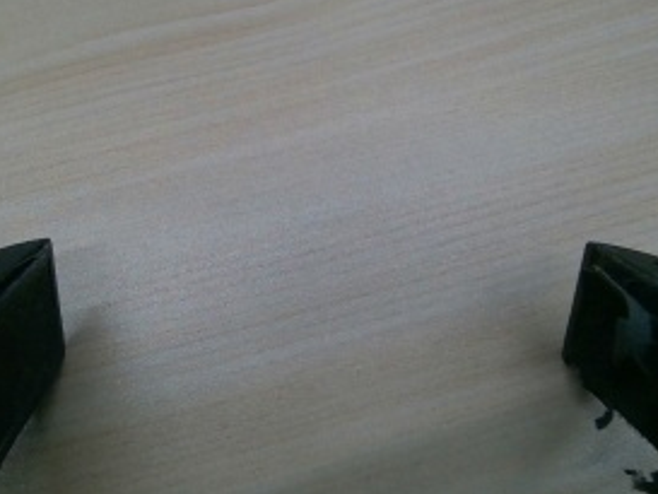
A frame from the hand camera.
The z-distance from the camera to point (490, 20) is 140 mm.
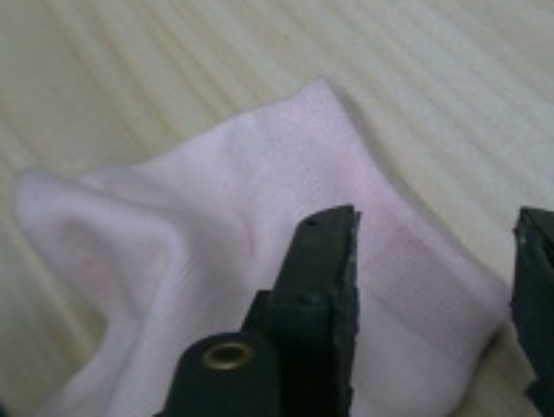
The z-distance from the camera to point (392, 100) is 139 mm.
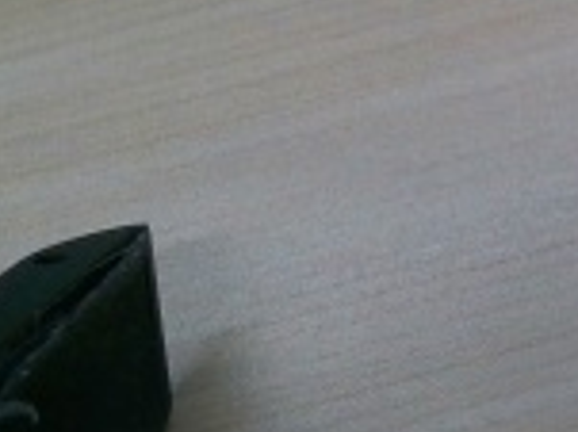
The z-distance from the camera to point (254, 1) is 137 mm.
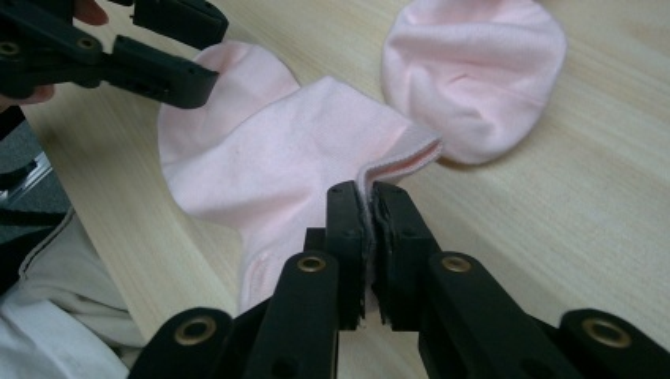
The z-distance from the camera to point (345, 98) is 122 mm.
